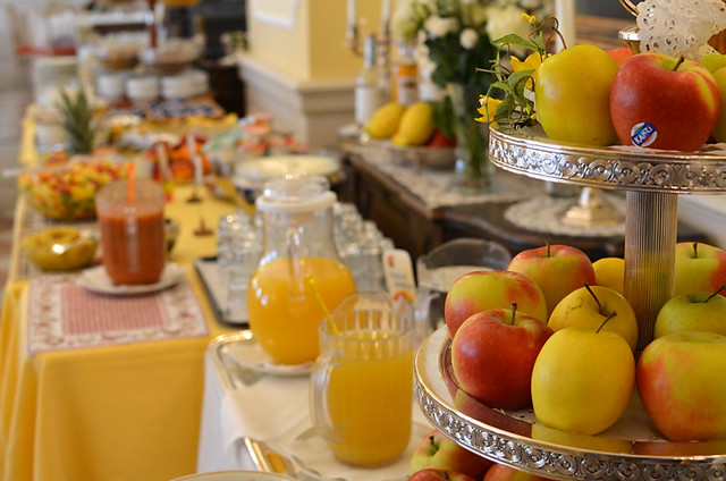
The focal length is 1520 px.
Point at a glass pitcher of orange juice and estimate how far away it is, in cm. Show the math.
Pixel: (295, 268)
Endpoints: (288, 363), (304, 177)
Size in pixels = sqrt((304 - 288)**2 + (363 - 177)**2) = 187 px
True size ~ 22.6 cm
Distance from the camera = focal length * true size / size in pixels = 1520 * 22.6 / 187 = 183.7 cm
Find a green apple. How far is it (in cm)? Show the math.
Pixel: (582, 380)
Endpoints: (549, 425), (616, 334)
Size in pixels = sqrt((616 - 549)**2 + (425 - 334)**2) = 113 px
True size ~ 9.1 cm
Distance from the camera = focal length * true size / size in pixels = 1520 * 9.1 / 113 = 122.4 cm
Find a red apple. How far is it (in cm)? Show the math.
Pixel: (664, 102)
Endpoints: (610, 91), (717, 114)
Size in pixels = sqrt((717 - 610)**2 + (114 - 91)**2) = 109 px
True size ~ 8.6 cm
Distance from the camera = focal length * true size / size in pixels = 1520 * 8.6 / 109 = 119.9 cm
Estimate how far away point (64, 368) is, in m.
1.98
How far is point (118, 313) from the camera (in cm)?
214.2
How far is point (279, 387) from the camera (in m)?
1.82
